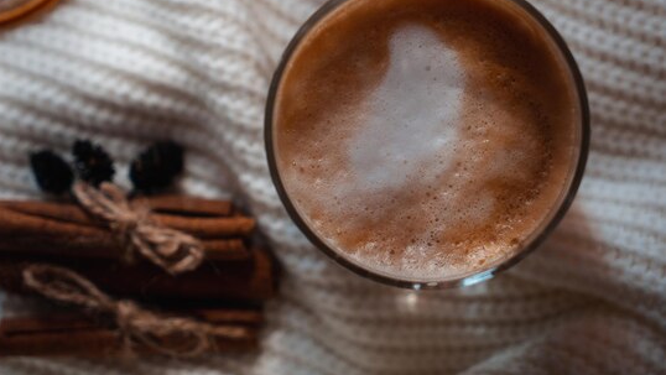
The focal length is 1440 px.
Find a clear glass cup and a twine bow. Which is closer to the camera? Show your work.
Clear glass cup: pixel (535, 233), depth ≈ 36.6 cm
Twine bow: pixel (126, 313), depth ≈ 40.5 cm
Depths: 36.6 < 40.5
Answer: clear glass cup
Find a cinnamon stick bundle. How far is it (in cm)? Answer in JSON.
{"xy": [147, 277], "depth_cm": 40.9}
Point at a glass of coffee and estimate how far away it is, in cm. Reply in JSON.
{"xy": [426, 129], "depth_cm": 36.6}
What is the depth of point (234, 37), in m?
0.408
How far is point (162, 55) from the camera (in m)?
0.415
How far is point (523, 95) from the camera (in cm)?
36.6
